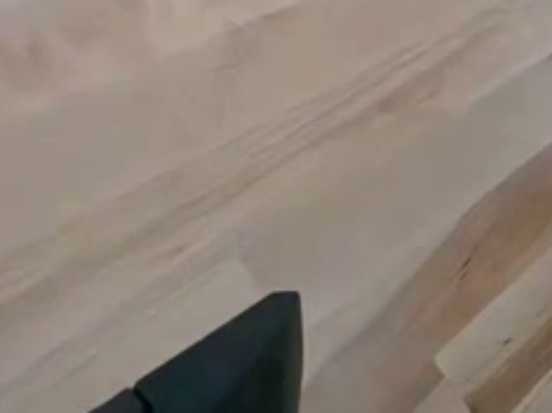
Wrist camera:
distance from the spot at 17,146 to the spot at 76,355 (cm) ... 8.4
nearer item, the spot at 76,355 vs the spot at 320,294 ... spot at 76,355
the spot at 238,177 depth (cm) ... 33.9
